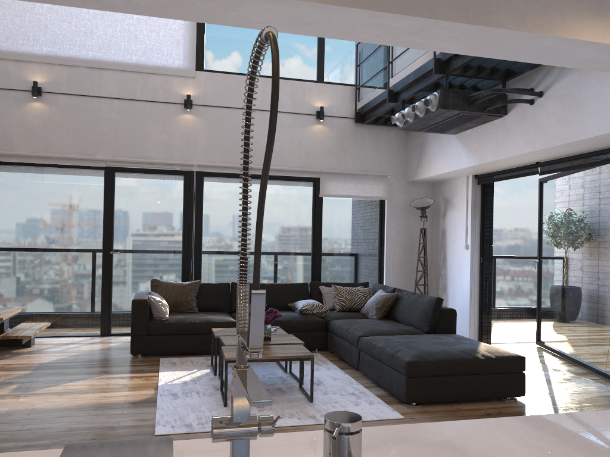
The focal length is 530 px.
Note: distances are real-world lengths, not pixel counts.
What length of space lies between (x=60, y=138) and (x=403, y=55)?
406 cm

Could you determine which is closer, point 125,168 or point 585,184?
point 585,184

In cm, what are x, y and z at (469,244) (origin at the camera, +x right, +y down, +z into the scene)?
(201, 10, 645)

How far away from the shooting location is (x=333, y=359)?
5352 millimetres

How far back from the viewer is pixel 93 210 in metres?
6.35

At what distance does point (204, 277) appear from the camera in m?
6.69

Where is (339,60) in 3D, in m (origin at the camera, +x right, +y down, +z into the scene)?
(0.46, -2.38, 7.14)

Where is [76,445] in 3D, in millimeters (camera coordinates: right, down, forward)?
(-436, 400, 1007)

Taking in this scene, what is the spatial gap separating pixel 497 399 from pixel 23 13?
6421 millimetres

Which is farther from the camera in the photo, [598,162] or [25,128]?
[25,128]

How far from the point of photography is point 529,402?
4022 millimetres

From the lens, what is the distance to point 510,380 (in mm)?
4021

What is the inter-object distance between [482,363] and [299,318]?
2.24 metres

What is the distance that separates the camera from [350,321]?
544cm

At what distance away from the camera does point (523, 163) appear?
5.50m

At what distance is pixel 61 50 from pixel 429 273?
5.47 m

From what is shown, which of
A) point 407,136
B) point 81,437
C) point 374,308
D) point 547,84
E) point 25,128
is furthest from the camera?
point 407,136

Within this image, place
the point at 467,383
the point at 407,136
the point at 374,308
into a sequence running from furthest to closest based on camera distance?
the point at 407,136 → the point at 374,308 → the point at 467,383

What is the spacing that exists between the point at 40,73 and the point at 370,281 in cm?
484

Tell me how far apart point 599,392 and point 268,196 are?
4273mm

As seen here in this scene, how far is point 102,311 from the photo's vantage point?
6.36 m

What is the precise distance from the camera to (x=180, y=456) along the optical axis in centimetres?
116
